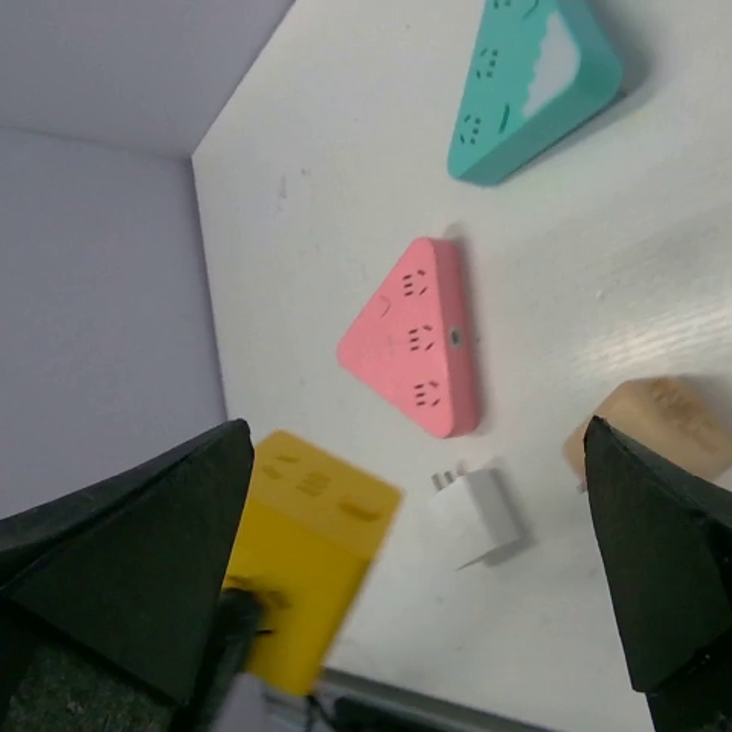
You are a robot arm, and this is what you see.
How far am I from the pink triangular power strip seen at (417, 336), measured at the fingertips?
approx. 30.5 centimetres

